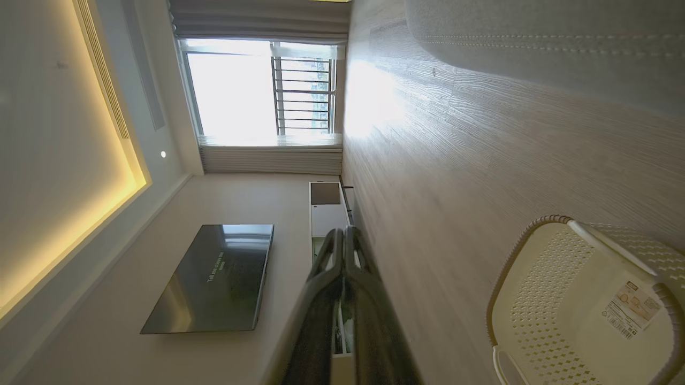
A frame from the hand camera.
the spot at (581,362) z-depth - 1.5 ft.
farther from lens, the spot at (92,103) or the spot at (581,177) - The spot at (92,103).
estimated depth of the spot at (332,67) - 11.2 ft.
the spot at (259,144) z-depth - 11.9 ft.
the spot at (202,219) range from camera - 9.5 ft.
